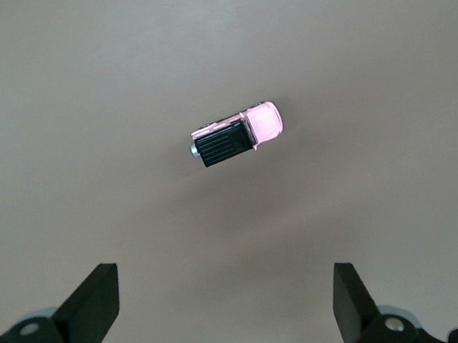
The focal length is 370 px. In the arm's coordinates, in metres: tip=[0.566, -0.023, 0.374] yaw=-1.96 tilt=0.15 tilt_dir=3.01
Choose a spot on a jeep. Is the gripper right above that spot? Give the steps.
Jeep: at (235, 138)
Going straight down, the gripper lands at: (232, 115)
Offset right in the picture: about 0.003 m
Offset up in the picture: about -0.025 m
Picture right, in the arm's axes = (cos(yaw), sin(yaw)) = (cos(-1.96), sin(-1.96)) = (-0.379, -0.925)
Picture up, in the arm's axes = (-sin(yaw), cos(yaw)) = (0.925, -0.379)
Move = offset right * picture right + offset up * picture up = 0.003 * (-0.379, -0.925) + (-0.025) * (0.925, -0.379) = (-0.024, 0.007) m
Target = tip + move = (0.566, -0.023) + (-0.024, 0.007) = (0.542, -0.016) m
Distance to move = sqrt((-0.024)^2 + 0.007^2) = 0.025 m
Lined up (within 0.02 m)? 0.025 >= 0.02, so no
